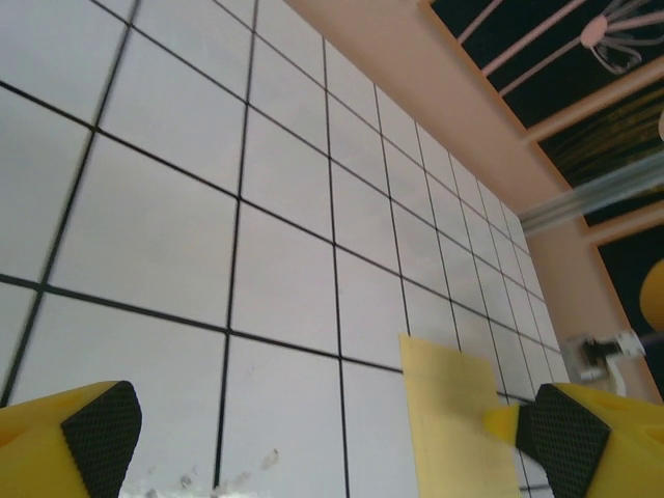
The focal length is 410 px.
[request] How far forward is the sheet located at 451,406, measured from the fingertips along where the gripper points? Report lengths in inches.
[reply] 8.8 inches
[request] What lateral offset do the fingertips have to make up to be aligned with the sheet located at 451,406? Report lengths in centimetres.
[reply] right 11.7 centimetres
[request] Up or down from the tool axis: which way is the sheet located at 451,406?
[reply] down
